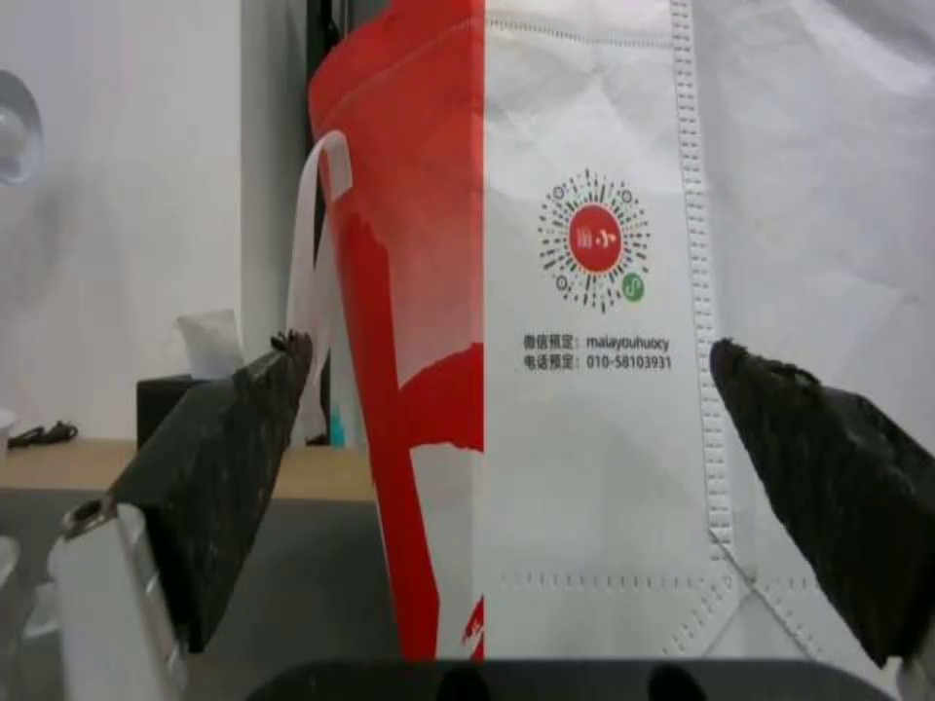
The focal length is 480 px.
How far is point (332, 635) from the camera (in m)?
0.348
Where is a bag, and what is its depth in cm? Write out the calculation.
Position in the image: (521, 222)
Endpoints: (360, 390), (766, 319)
Apparent size = √((766 - 360)² + (390 - 319)²) = 412 px
True size ≈ 18.7 cm
Depth = focal length · true size / apparent size = 480 · 18.7 / 412 = 21.8 cm
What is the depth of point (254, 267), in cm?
91.7
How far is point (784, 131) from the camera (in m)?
0.200
